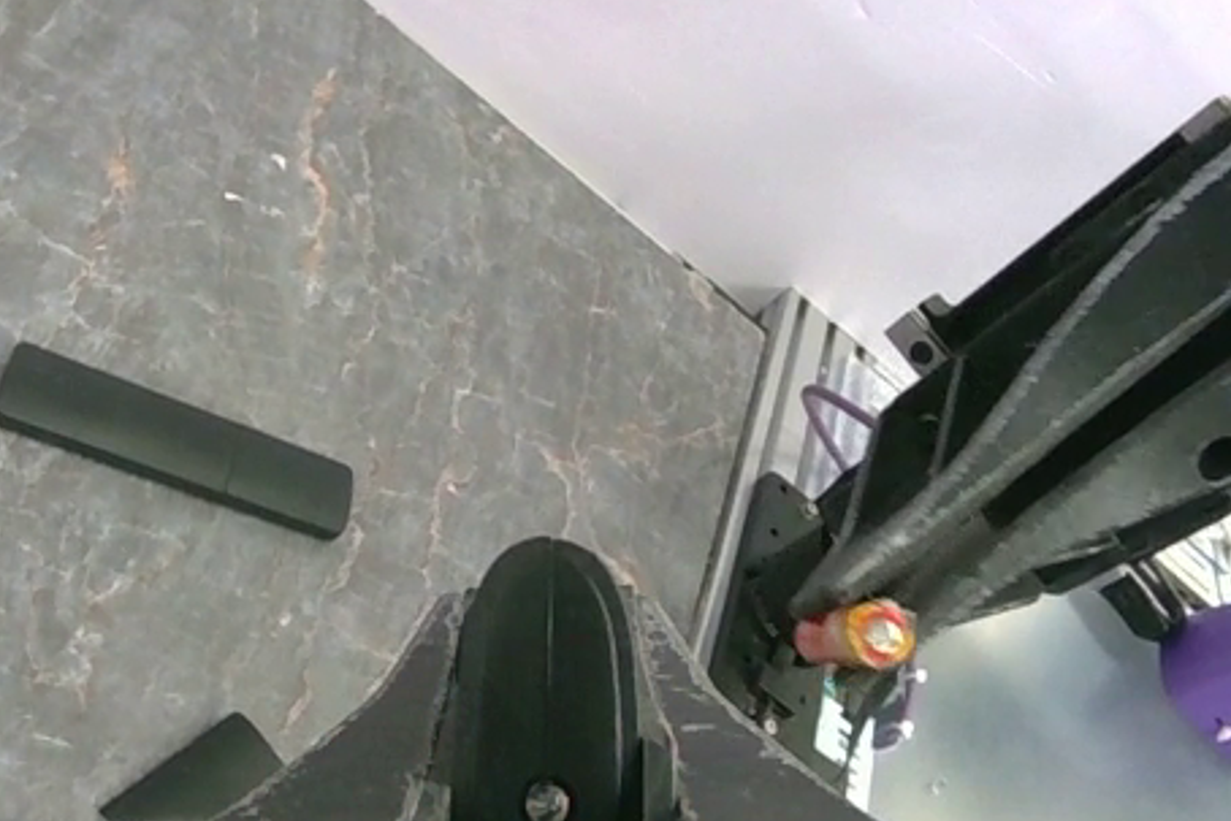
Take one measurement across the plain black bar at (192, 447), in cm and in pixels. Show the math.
Actual span ≈ 15.0 cm
Endpoints: (0, 379), (350, 504)
Span in pixels = √((350 − 0)² + (504 − 379)²) = 372 px
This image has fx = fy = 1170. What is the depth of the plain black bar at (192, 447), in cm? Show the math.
Distance from the camera = focal length × actual span / span in pixels = 1170 × 15.0 / 372 = 47.2 cm
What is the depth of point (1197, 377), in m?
0.222
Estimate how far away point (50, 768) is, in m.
0.401
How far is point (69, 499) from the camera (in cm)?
45.6
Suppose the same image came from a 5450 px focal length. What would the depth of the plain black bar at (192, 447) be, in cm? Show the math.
Distance from the camera = focal length × actual span / span in pixels = 5450 × 15.0 / 372 = 219.8 cm
